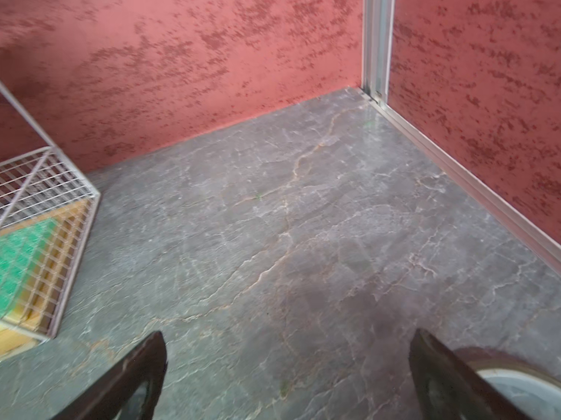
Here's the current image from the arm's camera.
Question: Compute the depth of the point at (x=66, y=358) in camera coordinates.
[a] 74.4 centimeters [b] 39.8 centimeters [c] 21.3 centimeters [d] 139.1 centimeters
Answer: c

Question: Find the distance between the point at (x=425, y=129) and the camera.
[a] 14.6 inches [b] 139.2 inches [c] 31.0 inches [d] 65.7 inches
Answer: a

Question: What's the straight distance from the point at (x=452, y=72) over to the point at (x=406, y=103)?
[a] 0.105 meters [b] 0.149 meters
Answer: a

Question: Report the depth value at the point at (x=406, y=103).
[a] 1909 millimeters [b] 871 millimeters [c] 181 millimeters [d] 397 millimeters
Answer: d

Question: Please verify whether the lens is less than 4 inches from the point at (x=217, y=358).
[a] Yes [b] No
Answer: b

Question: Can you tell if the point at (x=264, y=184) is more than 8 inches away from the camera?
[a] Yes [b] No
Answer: a

